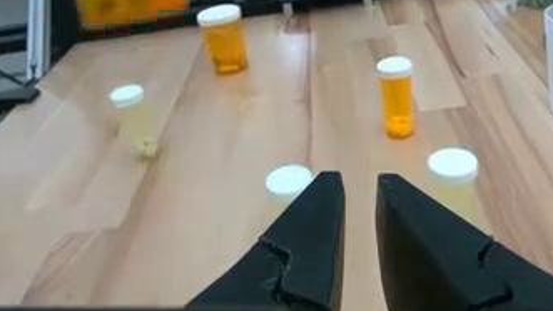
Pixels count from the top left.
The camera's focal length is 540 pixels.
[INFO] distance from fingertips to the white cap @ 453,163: 19.4 centimeters.
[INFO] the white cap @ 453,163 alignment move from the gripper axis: Right 6.2 centimeters and down 7.9 centimeters.
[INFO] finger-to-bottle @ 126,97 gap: 36.1 centimeters.
